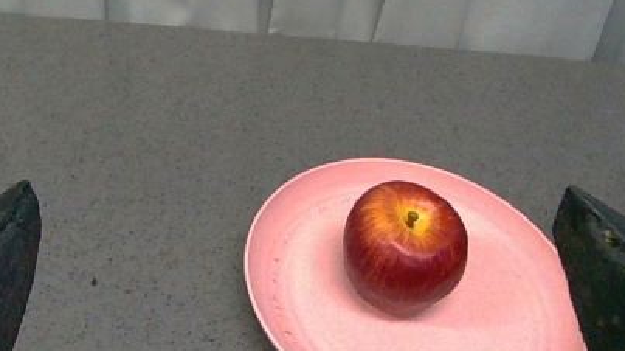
<question>Is the end effector offset to the right relative to the apple? True or false?</question>
<answer>False.</answer>
<question>Which vertical direction in the image should the gripper move in to line up with the apple?</question>
<answer>Down.</answer>
